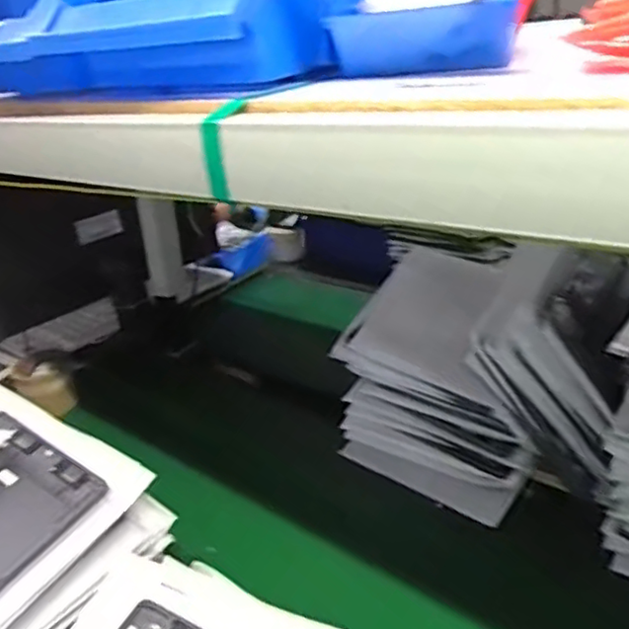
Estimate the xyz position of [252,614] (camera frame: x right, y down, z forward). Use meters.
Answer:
(-0.051, 0.228, 0.520)

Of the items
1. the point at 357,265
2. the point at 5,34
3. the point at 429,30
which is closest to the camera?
the point at 429,30

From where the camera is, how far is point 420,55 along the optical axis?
0.418m

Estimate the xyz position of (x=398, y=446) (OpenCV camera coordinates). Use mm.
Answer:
(91, 146, 764)

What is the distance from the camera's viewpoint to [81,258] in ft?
3.290

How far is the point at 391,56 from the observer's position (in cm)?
42.3

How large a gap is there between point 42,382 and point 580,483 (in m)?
0.661

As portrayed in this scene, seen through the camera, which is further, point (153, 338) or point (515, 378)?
point (153, 338)

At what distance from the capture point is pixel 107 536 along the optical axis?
554mm

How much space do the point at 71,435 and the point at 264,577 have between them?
23.8 cm

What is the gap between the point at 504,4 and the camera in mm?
378

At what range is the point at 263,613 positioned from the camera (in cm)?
52.4

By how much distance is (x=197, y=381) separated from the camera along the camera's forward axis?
37.12 inches

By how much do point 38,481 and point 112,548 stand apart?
9.6cm

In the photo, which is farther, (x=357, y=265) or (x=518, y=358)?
(x=357, y=265)

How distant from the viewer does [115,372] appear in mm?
970

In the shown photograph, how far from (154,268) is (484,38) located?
30.75 inches

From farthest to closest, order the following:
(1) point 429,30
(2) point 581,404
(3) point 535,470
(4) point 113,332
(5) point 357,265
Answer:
1. (5) point 357,265
2. (4) point 113,332
3. (3) point 535,470
4. (2) point 581,404
5. (1) point 429,30

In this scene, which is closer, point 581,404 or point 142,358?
point 581,404

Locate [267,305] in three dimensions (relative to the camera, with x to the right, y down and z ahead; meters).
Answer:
(-0.087, -0.019, 1.150)

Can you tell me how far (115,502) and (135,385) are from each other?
394 mm

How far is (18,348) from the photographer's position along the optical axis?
98.7 centimetres

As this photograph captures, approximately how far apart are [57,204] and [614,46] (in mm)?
783
